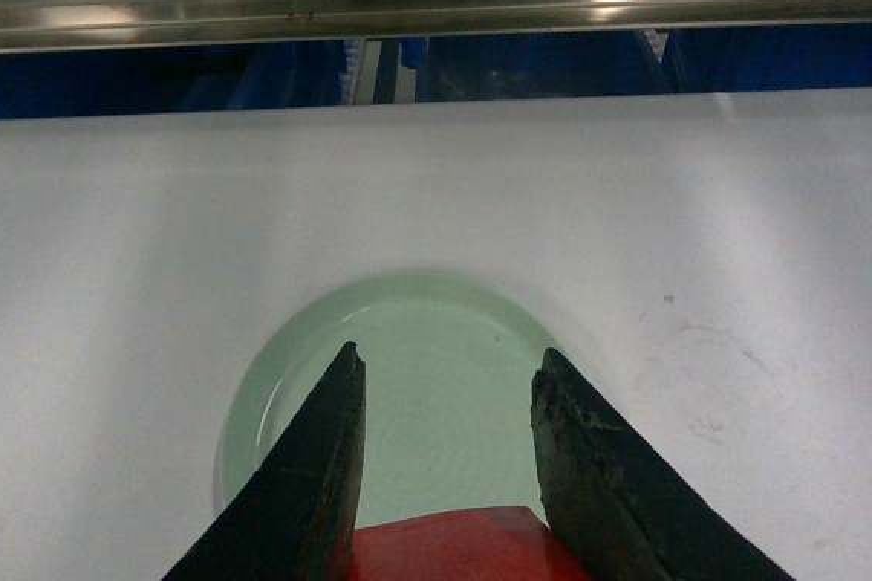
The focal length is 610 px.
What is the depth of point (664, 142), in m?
0.429
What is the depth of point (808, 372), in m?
0.322
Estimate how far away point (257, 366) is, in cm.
34.0
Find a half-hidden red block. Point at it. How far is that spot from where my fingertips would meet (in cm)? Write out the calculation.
Where the fingertips would meet: pixel (443, 367), depth ~ 10.1 cm
Half-hidden red block: pixel (452, 546), depth ~ 8.0 cm
Ahead = object depth - fingertip depth = 8.0 - 10.1 = -2.1 cm
Right of the fingertips ~ -0.1 cm
Down from the fingertips ~ 1.9 cm
Total distance = sqrt(ahead**2 + right**2 + down**2) = sqrt((-2.1)**2 + (-0.1)**2 + 1.9**2) = 2.8 cm
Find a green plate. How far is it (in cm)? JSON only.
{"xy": [406, 353], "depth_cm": 34.0}
